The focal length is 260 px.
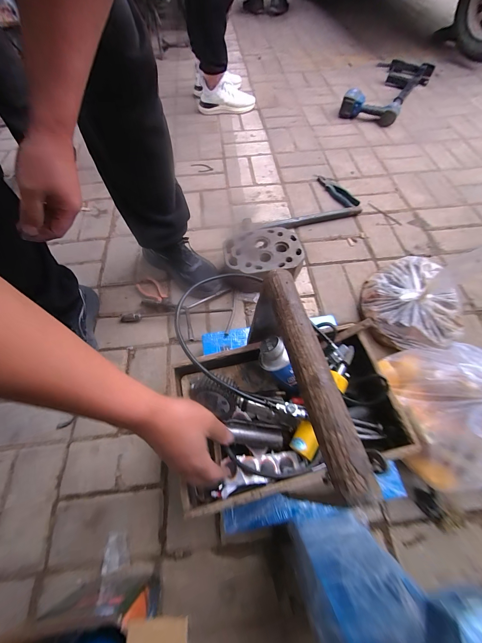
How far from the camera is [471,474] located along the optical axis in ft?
1.33

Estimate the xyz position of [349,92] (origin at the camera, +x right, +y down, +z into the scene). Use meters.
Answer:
(0.470, -0.987, 1.122)

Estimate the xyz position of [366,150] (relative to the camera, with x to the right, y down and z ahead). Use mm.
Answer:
(502, -686, 1041)

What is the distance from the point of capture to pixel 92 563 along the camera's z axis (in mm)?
435

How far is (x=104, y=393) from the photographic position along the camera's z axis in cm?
22.9

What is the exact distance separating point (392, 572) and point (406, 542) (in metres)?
0.25

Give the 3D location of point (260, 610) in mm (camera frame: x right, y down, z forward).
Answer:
(31, 459, 413)

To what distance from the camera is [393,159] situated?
1030mm

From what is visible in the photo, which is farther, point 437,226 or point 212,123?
point 212,123

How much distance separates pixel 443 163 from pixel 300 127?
0.59 meters

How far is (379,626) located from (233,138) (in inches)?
53.29

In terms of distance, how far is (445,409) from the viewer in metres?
0.44

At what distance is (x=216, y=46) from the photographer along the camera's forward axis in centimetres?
102.2

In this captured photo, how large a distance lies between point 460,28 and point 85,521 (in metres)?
2.48

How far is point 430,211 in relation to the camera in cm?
83.4

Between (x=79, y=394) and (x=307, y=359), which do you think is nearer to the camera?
(x=79, y=394)

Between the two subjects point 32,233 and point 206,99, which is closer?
point 32,233

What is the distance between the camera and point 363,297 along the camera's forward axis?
0.67 meters

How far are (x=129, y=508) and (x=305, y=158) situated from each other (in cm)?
121.2

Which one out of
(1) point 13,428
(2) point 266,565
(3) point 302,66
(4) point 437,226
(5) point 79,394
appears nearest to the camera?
(5) point 79,394

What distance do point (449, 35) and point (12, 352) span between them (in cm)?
236.3

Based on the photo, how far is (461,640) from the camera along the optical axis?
0.13 m

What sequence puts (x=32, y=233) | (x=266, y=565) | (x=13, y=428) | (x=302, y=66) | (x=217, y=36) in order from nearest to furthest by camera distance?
(x=32, y=233) → (x=266, y=565) → (x=13, y=428) → (x=217, y=36) → (x=302, y=66)
